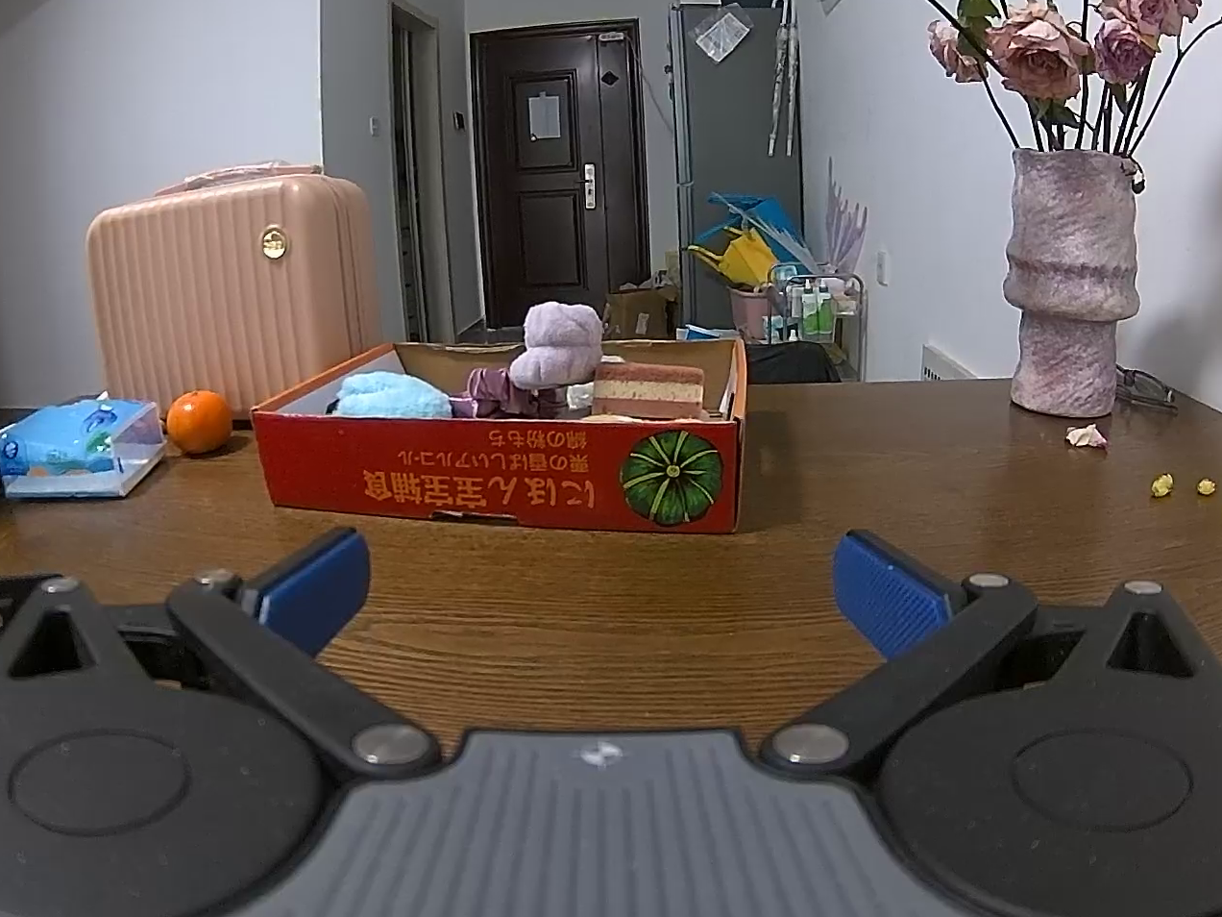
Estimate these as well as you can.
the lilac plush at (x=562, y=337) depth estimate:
0.440m
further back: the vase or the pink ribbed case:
The pink ribbed case
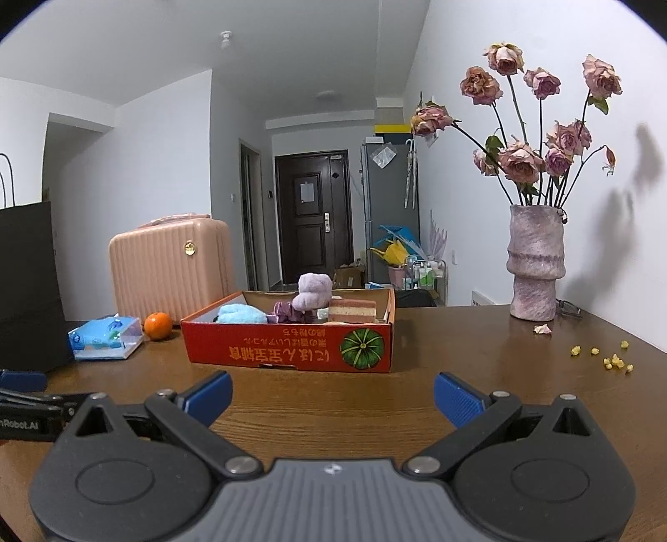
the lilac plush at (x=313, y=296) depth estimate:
0.441m
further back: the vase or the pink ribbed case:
The pink ribbed case
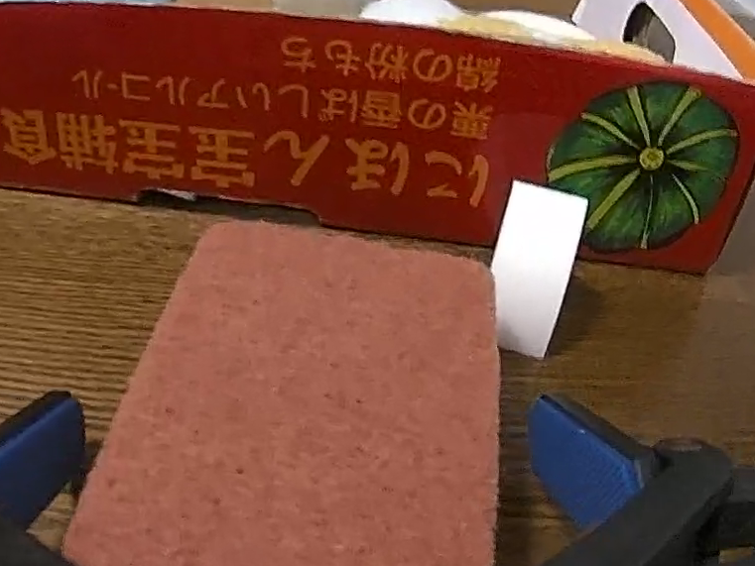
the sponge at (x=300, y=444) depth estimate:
0.125m
